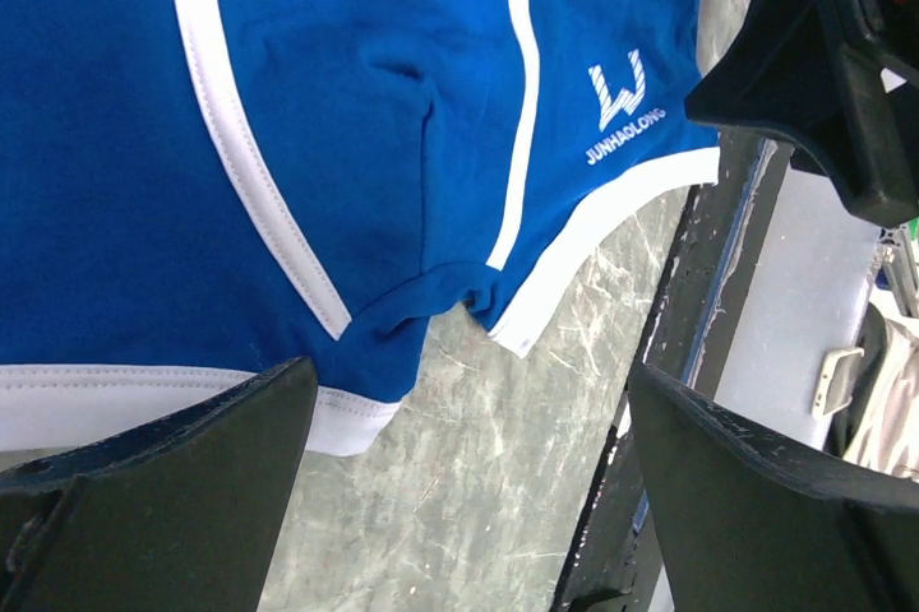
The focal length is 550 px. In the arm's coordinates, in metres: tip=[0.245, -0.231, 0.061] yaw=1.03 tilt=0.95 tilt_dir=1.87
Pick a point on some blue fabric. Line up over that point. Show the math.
Blue fabric: pixel (116, 270)
Spot straight below the gripper: (394, 343)
Gap right in the picture: about -0.070 m
Gap up in the picture: about 0.029 m
Picture right, in the arm's axes = (cos(yaw), sin(yaw)) = (cos(1.03), sin(1.03)) = (0.515, 0.857)
Picture up, in the arm's axes = (-sin(yaw), cos(yaw)) = (-0.857, 0.515)
Move = gap right * picture right + gap up * picture up = -0.070 * (0.515, 0.857) + 0.029 * (-0.857, 0.515) = (-0.061, -0.045) m
New position = tip + move = (0.245, -0.231) + (-0.061, -0.045) = (0.184, -0.276) m
Length of the move = sqrt((-0.061)^2 + (-0.045)^2) = 0.076 m
Lined up already (within 0.02 m)? 0.076 >= 0.02, so no
